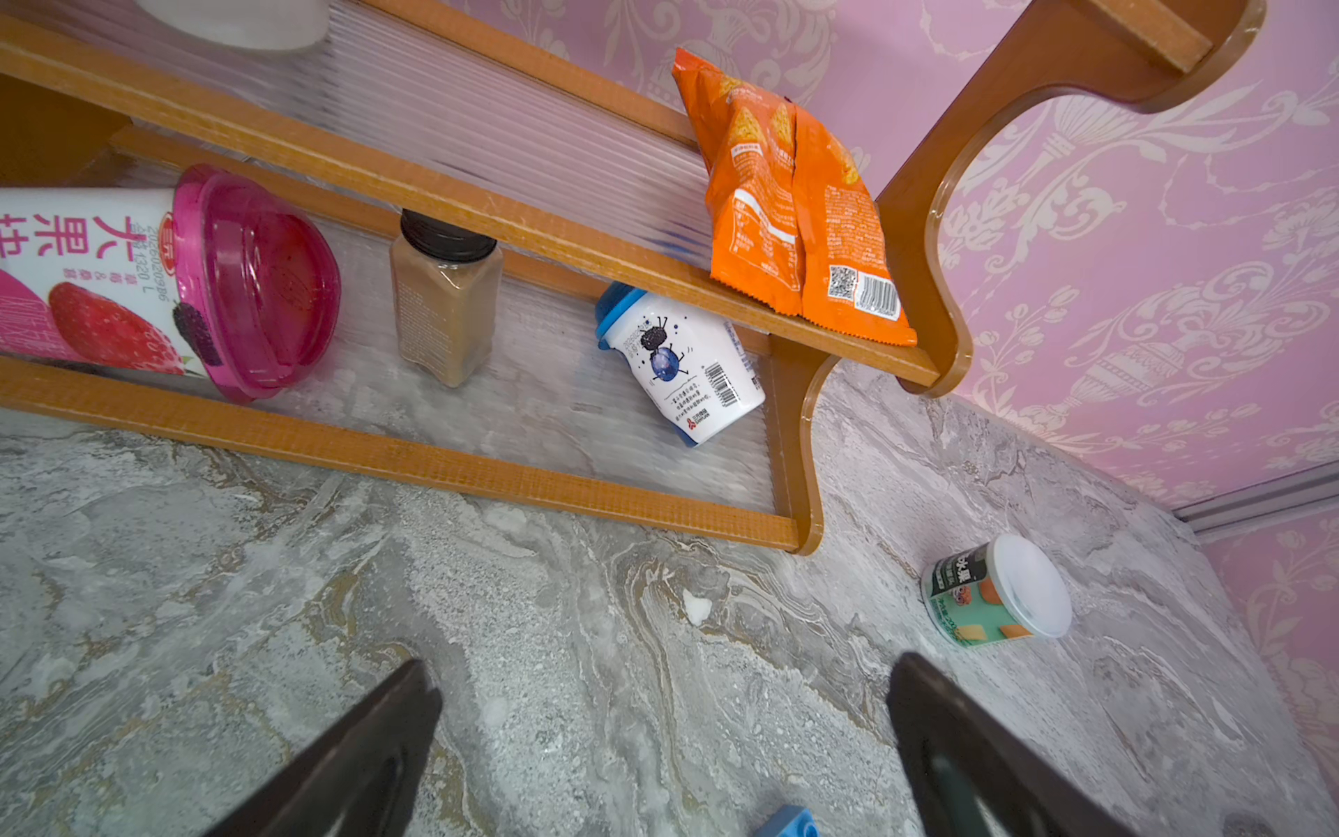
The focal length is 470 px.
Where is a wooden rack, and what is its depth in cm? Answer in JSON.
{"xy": [1141, 54], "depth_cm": 17.5}
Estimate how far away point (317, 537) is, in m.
0.235
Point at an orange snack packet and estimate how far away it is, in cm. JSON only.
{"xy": [741, 117], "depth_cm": 21.6}
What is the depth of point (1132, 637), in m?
0.469
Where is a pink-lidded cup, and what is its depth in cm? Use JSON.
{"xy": [188, 280], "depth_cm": 19.0}
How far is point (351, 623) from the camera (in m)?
0.223
